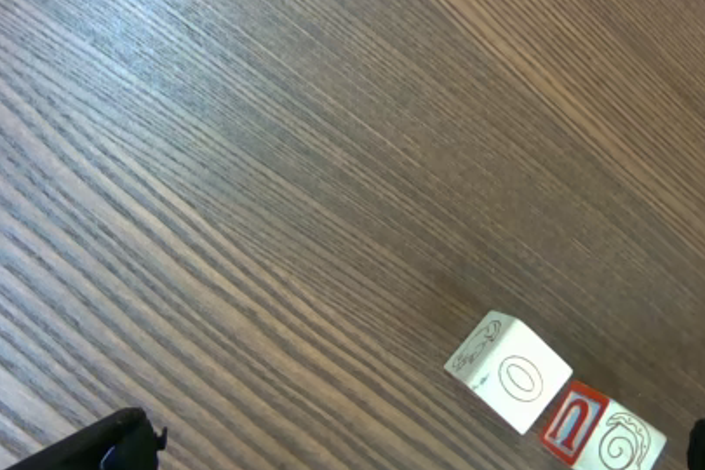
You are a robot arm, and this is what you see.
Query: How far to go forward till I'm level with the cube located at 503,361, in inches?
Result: 3
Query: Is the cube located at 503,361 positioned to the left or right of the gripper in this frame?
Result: right
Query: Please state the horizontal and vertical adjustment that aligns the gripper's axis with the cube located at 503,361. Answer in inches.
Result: 1 to the right, 2 down
